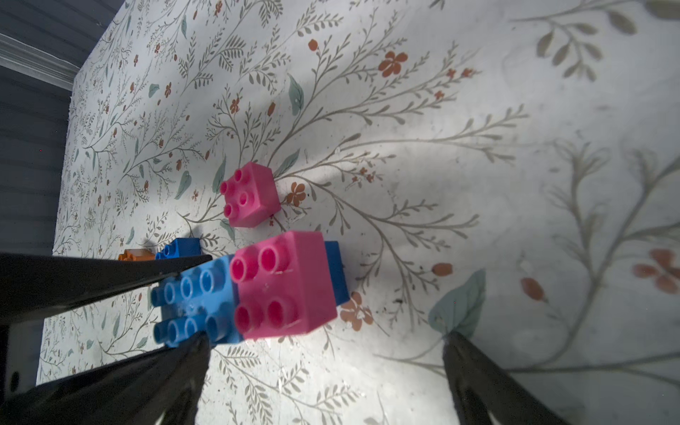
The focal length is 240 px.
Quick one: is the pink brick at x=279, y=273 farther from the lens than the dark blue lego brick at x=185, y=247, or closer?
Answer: closer
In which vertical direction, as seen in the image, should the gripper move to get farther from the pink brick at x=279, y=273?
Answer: down
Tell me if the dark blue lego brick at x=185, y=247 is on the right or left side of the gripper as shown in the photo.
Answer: left
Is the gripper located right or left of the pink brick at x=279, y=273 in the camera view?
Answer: right
